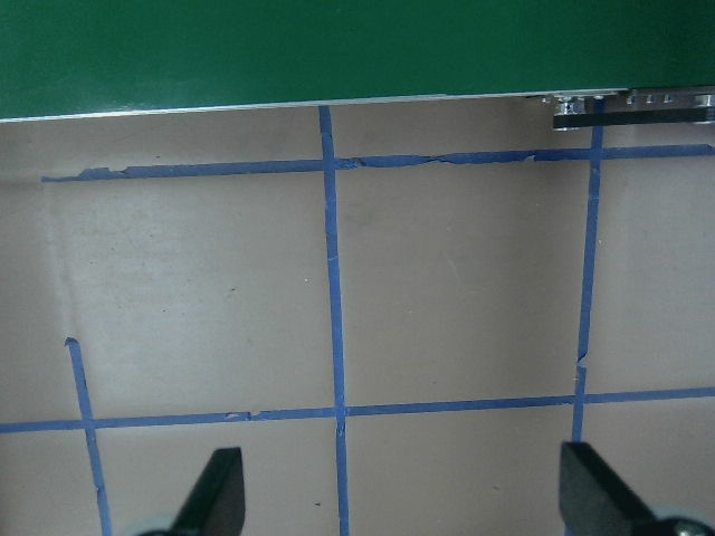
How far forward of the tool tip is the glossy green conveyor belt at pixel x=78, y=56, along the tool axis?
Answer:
21.7 centimetres
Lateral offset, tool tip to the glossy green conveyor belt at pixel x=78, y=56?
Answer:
left 20.9 centimetres
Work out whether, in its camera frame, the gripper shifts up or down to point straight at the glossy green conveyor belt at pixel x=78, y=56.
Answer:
up
